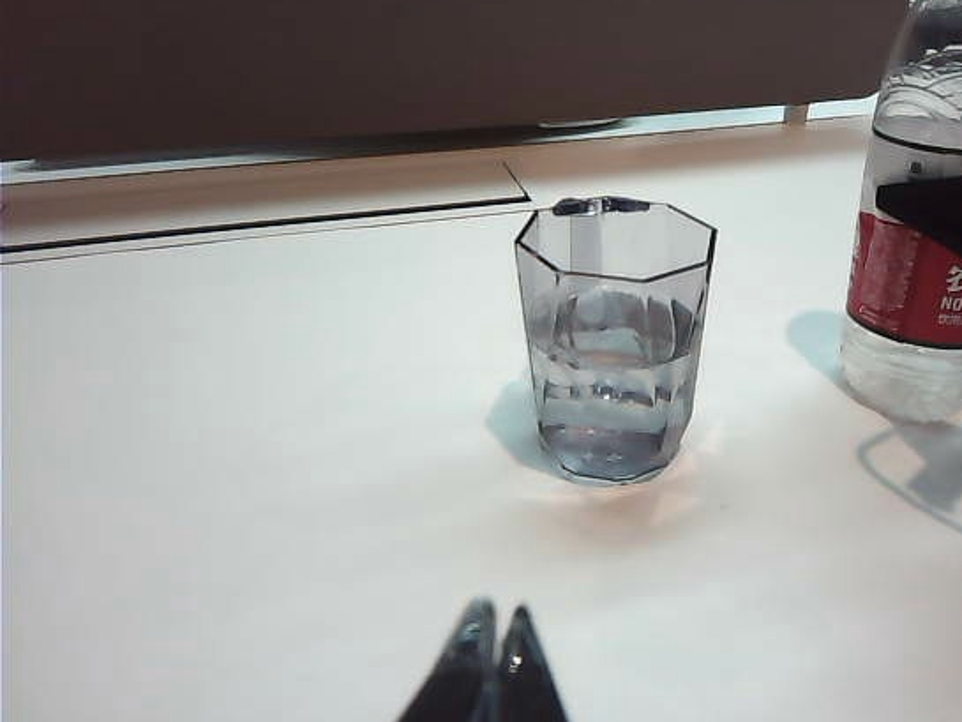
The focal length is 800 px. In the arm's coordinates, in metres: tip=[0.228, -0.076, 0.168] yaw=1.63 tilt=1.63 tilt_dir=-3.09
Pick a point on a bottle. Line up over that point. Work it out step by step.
Bottle: at (945, 85)
Where the gripper would land: below the image
Gap right in the image ≈ 0.152 m
Gap up in the image ≈ 0.256 m
Image right, in the arm's axes = (cos(yaw), sin(yaw)) = (cos(1.63), sin(1.63)) = (-0.059, 0.998)
Image up, in the arm's axes = (-sin(yaw), cos(yaw)) = (-0.998, -0.059)
Move = gap right · image right + gap up · image up = 0.152 · (-0.059, 0.998) + 0.256 · (-0.998, -0.059) = (-0.264, 0.137) m
New position = tip + move = (0.228, -0.076) + (-0.264, 0.137) = (-0.036, 0.061) m
Length of the move = √((-0.264)² + 0.137²) = 0.297 m
Already lined up (within 0.02 m)? 0.297 ≥ 0.02, so no
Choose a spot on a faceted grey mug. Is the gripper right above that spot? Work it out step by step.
Faceted grey mug: at (613, 350)
Where the gripper would land: below the image
Gap right in the image ≈ 0.021 m
Gap up in the image ≈ 0.200 m
Image right, in the arm's axes = (cos(yaw), sin(yaw)) = (cos(1.63), sin(1.63)) = (-0.059, 0.998)
Image up, in the arm's axes = (-sin(yaw), cos(yaw)) = (-0.998, -0.059)
Move = gap right · image right + gap up · image up = 0.021 · (-0.059, 0.998) + 0.200 · (-0.998, -0.059) = (-0.201, 0.009) m
New position = tip + move = (0.228, -0.076) + (-0.201, 0.009) = (0.027, -0.067) m
Length of the move = √((-0.201)² + 0.009²) = 0.201 m
Lined up (within 0.02 m)? 0.201 ≥ 0.02, so no
